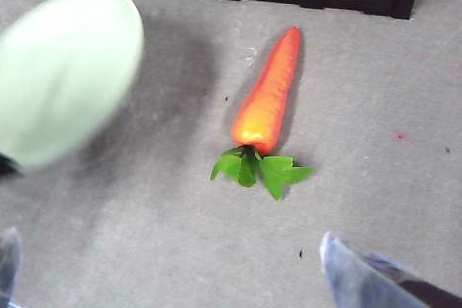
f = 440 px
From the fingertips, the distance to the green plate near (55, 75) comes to 339 mm.
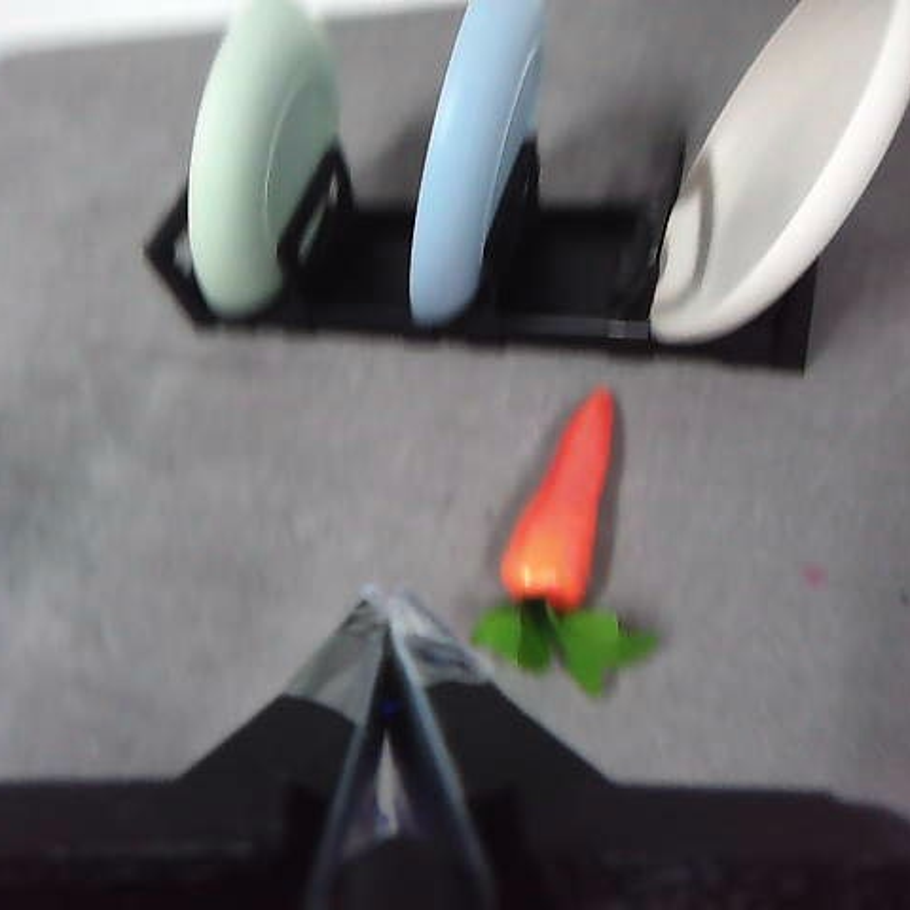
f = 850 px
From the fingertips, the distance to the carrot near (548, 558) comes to 282 mm.
